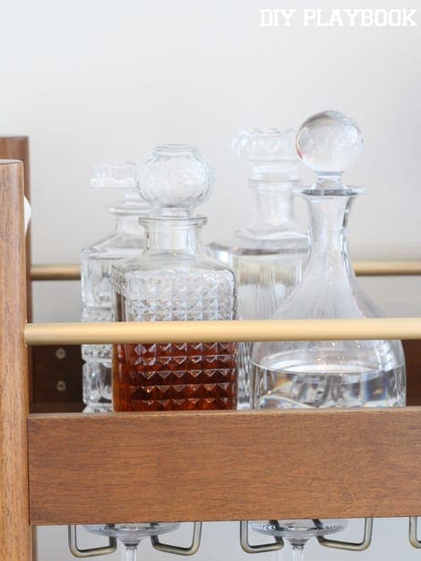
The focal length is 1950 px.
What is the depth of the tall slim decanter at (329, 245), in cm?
136.8
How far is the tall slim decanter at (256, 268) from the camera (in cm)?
152.0
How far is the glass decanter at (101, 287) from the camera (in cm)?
157.3
